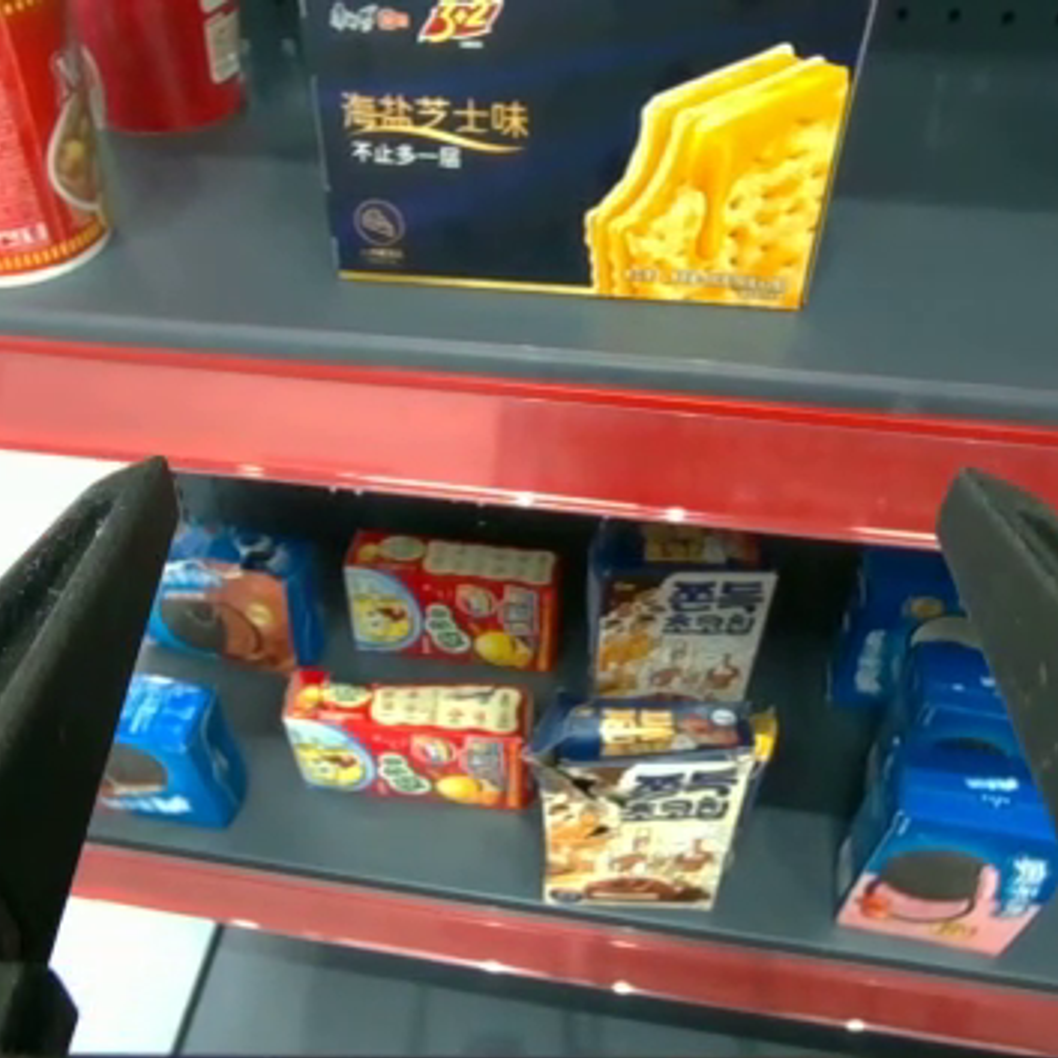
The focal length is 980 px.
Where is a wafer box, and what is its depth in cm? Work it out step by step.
Pixel: (582, 145)
Edges: (325, 154), (837, 154)
Apparent span = 837 − 325 = 512 px
Actual span ≈ 16.7 cm
Distance = focal length × actual span ÷ apparent span = 980 × 16.7 ÷ 512 = 32.0 cm
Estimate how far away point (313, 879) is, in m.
0.643
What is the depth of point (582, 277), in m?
0.341
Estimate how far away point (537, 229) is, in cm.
33.3
